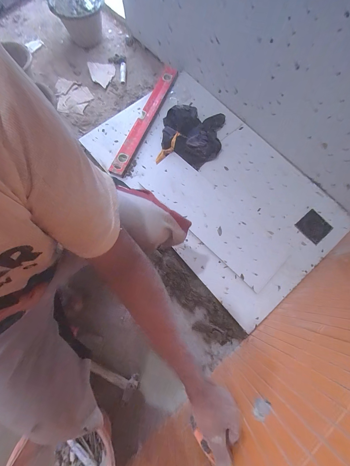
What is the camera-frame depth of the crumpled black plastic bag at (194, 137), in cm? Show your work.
Opposite edges: (196, 108), (186, 162)
True size across the line of sight: about 22.7 cm
Apparent size = sqrt((196 - 186)^2 + (162 - 108)^2) = 55 px
Focal length: about 210 px
Distance = focal length * true size / apparent size = 210 * 22.7 / 55 = 86.7 cm
